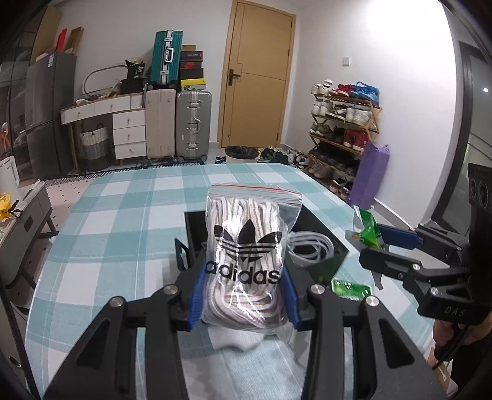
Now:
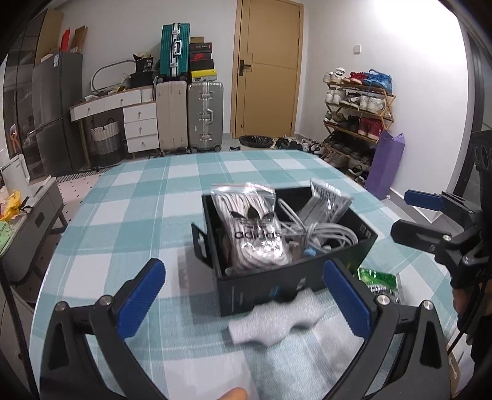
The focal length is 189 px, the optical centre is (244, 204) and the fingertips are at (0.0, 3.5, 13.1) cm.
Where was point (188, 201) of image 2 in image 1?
[173, 214]
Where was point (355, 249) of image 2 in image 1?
[327, 262]
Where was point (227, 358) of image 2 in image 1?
[207, 360]
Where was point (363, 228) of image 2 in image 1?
[335, 243]
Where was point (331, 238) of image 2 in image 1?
[306, 244]
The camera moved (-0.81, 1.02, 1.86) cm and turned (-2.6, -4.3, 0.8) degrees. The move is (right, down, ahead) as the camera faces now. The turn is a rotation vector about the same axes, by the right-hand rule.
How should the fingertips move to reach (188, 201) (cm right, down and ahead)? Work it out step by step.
In image 1: (173, 214)
Lens distortion: small
With the camera's turn undone = (173, 214) rotated by (2.6, 4.3, -0.8) degrees = (189, 206)
Shift in y = 206 - 201 = 5 px, too small to triangulate
Depth ≈ 33.3 cm
Right of the camera ≈ -10.2 cm
Down from the camera ≈ -0.5 cm
Offset = (right, down, depth) - fingertips = (-10.2, -0.5, 33.3) - (0.0, 3.5, 13.1) = (-10.2, -4.0, 20.2) cm
Between the fingers? no
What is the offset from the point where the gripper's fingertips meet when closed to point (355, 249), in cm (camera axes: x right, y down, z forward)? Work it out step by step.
In image 1: (327, 262)
Lens distortion: too large to triangulate
Depth ≈ 16.4 cm
Right of the camera ≈ 11.1 cm
Down from the camera ≈ 4.6 cm
Offset = (right, down, depth) - fingertips = (11.1, 4.6, 16.4) - (0.0, 3.5, 13.1) = (11.1, 1.1, 3.3) cm
Between the fingers? no
